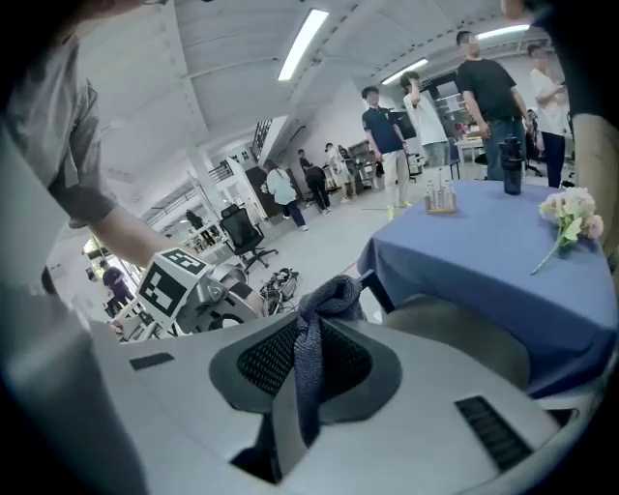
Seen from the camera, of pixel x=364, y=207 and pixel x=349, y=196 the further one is pixel x=349, y=196.
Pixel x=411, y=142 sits 2.7 meters from the camera.
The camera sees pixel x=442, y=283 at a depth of 0.3 meters.
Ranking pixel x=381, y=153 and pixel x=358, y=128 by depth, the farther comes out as pixel x=358, y=128.
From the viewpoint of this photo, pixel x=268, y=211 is 4.9 meters away.
